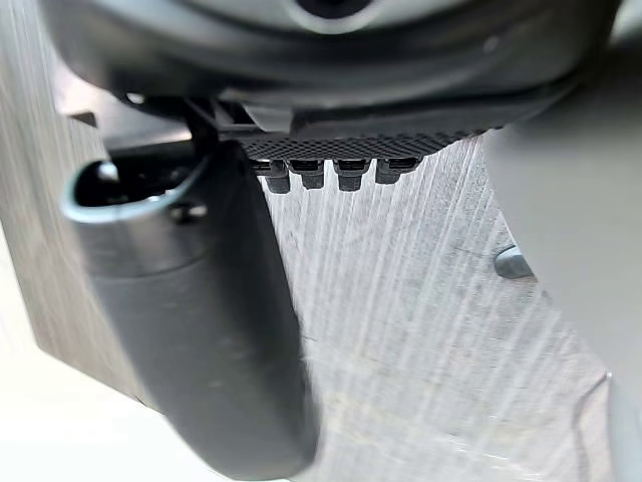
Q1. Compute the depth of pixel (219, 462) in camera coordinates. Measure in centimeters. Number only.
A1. 7.5

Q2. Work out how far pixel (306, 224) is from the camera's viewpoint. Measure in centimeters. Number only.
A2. 78.0

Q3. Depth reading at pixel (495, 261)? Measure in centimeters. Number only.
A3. 65.9

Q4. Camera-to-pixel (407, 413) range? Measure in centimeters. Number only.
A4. 87.2

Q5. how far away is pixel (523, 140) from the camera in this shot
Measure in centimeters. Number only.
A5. 8.5

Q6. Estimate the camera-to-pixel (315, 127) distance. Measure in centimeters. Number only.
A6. 5.9

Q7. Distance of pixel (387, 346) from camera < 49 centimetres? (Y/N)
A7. N

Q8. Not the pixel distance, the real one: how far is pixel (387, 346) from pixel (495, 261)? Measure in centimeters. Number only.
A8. 35.1

